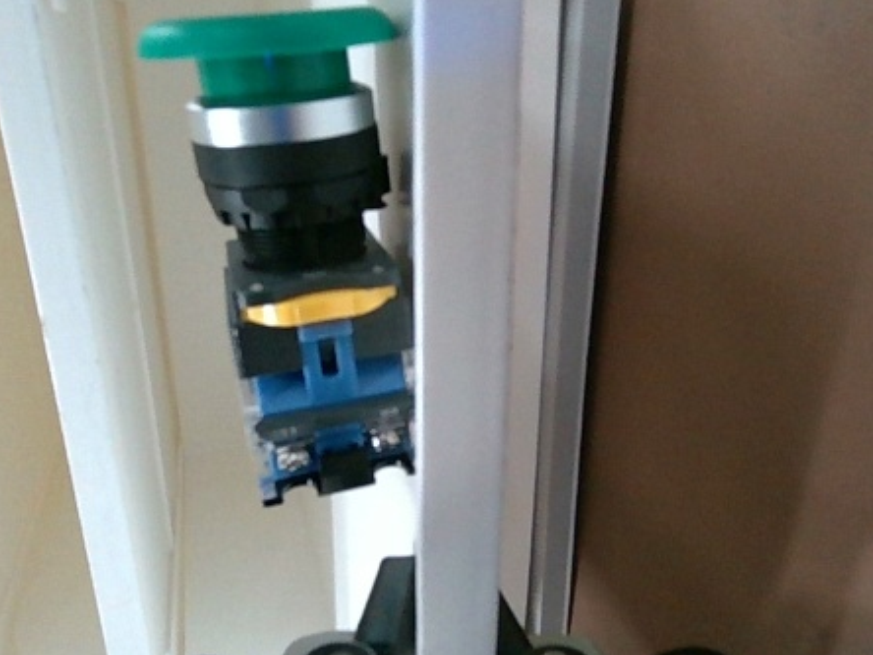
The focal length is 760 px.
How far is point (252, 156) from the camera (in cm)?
11.3
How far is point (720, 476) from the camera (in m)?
0.191
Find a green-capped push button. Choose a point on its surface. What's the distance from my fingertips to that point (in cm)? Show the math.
Where the fingertips would meet: pixel (442, 631), depth ≈ 16.4 cm
Green-capped push button: pixel (262, 58), depth ≈ 11.0 cm
Ahead = object depth - fingertip depth = 11.0 - 16.4 = -5.4 cm
Right of the fingertips ≈ -2.3 cm
Down from the fingertips ≈ -10.3 cm
Distance = √(ahead² + right² + down²) = √((-5.4)² + (-2.3)² + (-10.3)²) = 11.9 cm
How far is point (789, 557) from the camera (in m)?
0.169
